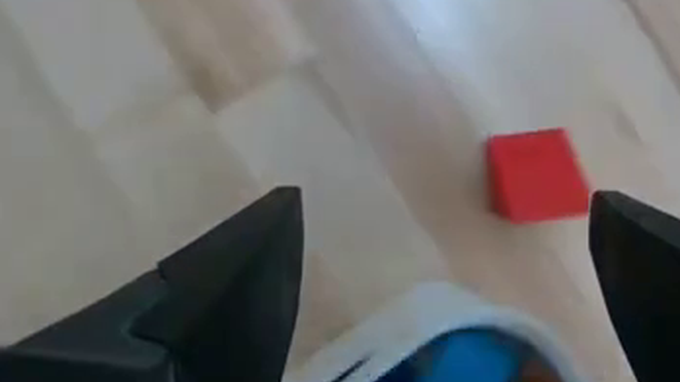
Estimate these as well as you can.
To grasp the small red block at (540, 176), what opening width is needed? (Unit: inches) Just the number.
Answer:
1.3
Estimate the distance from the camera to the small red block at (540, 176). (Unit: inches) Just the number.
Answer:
8.9
